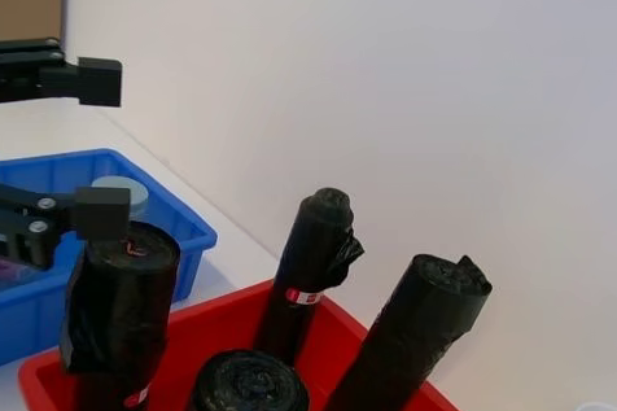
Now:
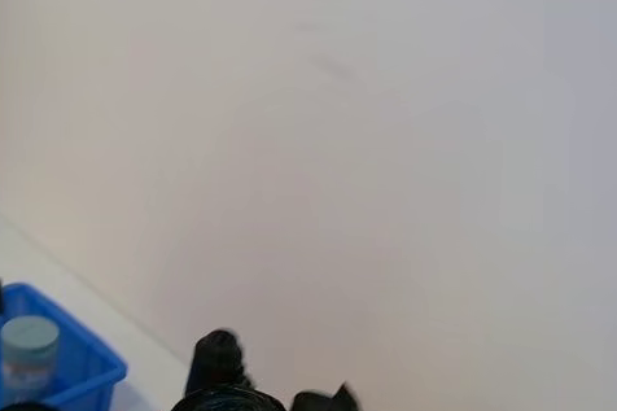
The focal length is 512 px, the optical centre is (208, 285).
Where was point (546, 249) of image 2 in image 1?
out of view
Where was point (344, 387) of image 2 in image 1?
[466, 258]
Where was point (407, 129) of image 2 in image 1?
out of view
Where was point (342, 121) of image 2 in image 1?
out of view
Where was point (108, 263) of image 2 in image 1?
[195, 144]
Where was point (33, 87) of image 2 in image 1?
out of view
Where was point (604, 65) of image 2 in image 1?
out of view
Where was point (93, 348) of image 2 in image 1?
[182, 215]
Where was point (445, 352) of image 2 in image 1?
[587, 235]
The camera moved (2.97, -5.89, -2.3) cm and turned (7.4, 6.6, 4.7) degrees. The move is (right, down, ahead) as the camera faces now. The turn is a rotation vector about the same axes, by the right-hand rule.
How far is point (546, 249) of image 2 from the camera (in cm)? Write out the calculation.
Same point in image 1: out of view, so can't triangulate
Depth by eye ~ 33.5 cm
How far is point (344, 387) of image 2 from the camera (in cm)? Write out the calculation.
Same point in image 1: (466, 258)
Lens distortion: small
With the camera's turn undone = (466, 258) rotated by (-7.4, -6.6, -4.7) degrees = (395, 306)
Parallax in y = 306 - 387 = -81 px
Pixels from centre = 306 - 285 = 21 px
Depth = (focal length * move down - pixels from centre * move ahead) / parallax = (512 * (-5.89) - 21 * (-2.3)) / (-81) = (-3015.68 - (-48.3)) / (-81) = -2967.38 / (-81) = 36.6 cm
